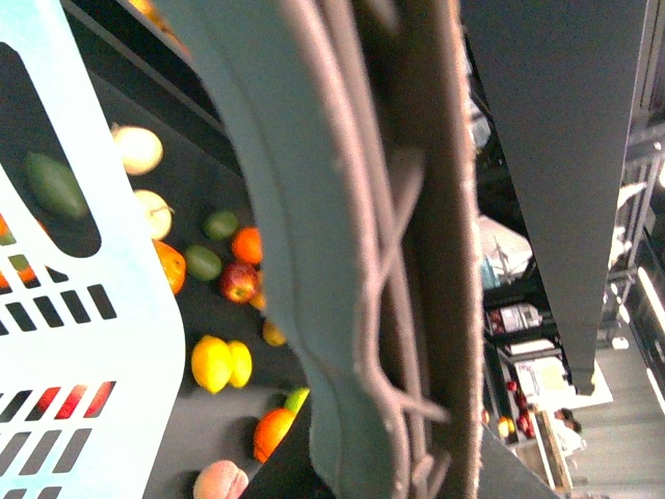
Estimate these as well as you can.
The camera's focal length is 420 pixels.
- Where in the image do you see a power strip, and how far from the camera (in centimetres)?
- There isn't a power strip in this view.
- Give the pixel coordinates of any lemons.
- column 210, row 364
